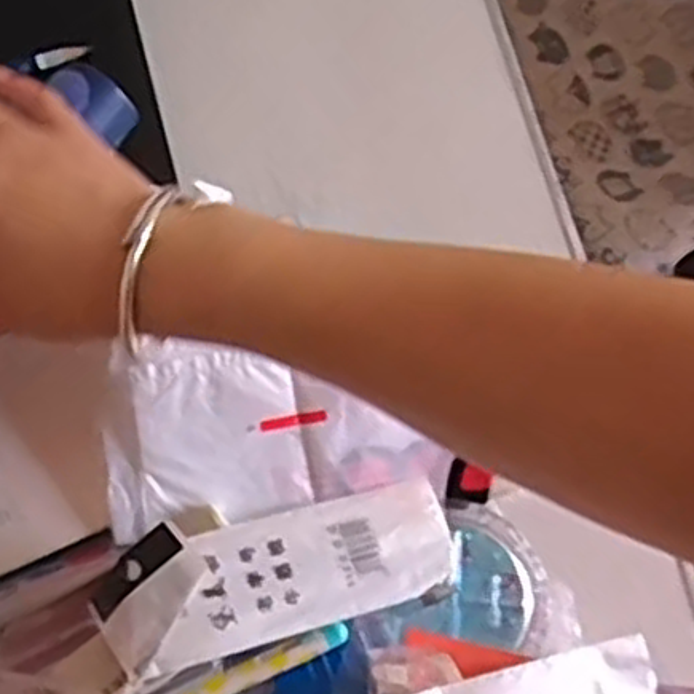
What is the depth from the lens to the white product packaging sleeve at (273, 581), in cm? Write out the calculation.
Edges: (99, 619), (443, 509)
Physical span across the line of sight ≈ 14.8 cm
Span in the image = √((443 − 99)² + (619 − 509)²) = 361 px
Focal length ≈ 1030 px
Distance from the camera = focal length × physical span / span in the image = 1030 × 14.8 / 361 = 42.2 cm
